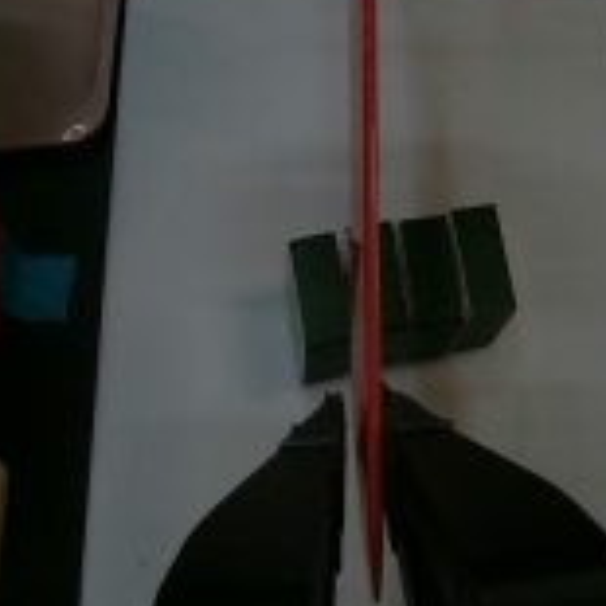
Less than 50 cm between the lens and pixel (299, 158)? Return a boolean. true
